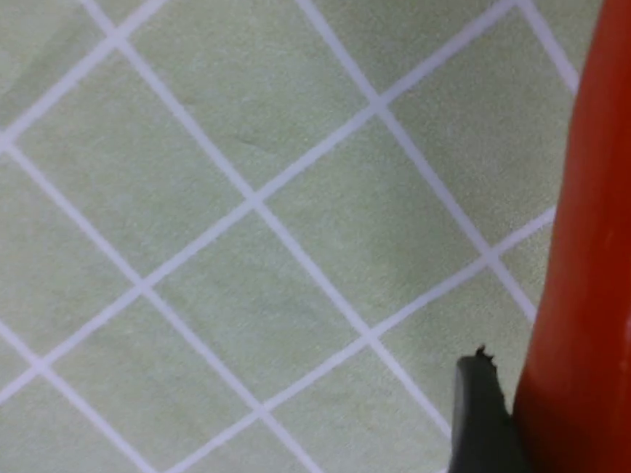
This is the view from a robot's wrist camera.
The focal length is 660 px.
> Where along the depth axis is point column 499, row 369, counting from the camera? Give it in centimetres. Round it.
About 18 cm.
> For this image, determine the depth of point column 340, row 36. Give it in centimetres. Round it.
About 16 cm.
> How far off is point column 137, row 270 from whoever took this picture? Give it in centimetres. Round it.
About 18 cm.
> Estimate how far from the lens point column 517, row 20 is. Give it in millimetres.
About 152 mm.
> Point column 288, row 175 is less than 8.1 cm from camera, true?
No.
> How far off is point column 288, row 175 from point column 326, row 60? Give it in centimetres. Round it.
About 3 cm.
